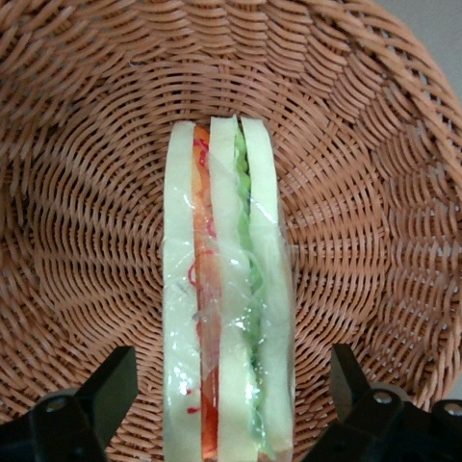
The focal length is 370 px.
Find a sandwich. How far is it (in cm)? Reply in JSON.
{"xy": [227, 290], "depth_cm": 13.6}
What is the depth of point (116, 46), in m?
0.184
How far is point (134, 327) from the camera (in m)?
0.237
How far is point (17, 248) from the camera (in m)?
0.222
